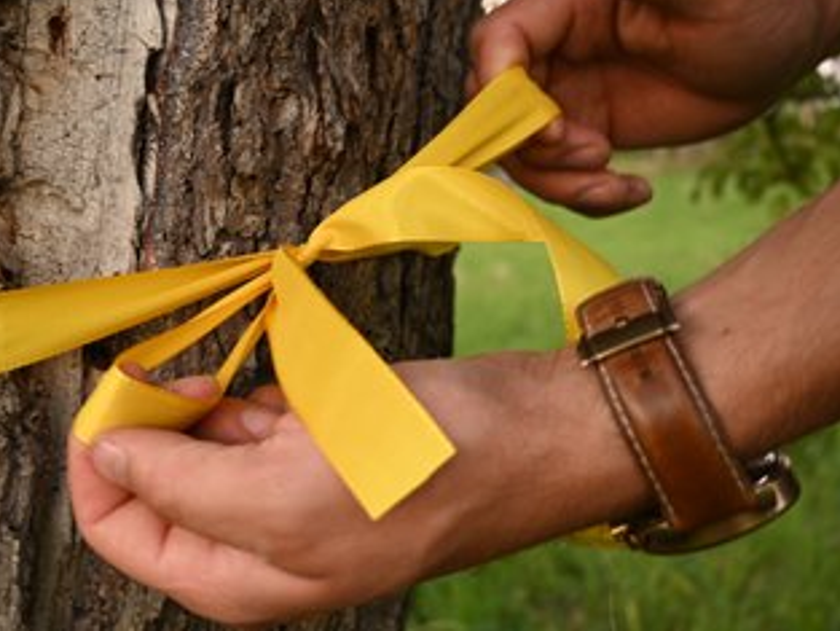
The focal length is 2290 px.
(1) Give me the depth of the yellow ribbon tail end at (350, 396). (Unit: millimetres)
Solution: 598mm
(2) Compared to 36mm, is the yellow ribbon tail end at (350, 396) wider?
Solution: No
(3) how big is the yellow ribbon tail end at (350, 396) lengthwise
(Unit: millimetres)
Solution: 70mm
